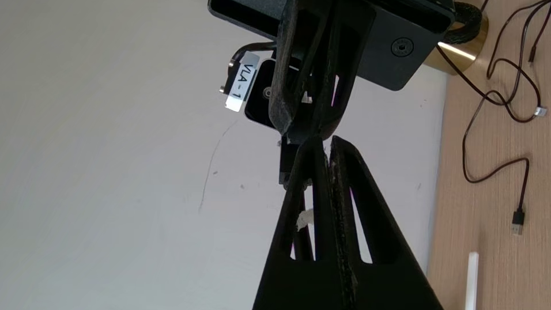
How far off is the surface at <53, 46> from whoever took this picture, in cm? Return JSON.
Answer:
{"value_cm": 59.1}
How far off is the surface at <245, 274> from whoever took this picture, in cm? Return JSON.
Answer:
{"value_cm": 53.2}
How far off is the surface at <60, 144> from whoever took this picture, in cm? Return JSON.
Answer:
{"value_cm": 54.3}
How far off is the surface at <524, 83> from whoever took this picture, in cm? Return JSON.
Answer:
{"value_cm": 52.2}
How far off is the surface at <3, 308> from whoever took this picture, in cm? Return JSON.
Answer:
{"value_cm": 46.2}
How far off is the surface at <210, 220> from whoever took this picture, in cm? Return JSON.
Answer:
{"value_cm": 54.6}
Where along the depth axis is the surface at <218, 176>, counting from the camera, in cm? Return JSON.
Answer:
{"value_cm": 57.2}
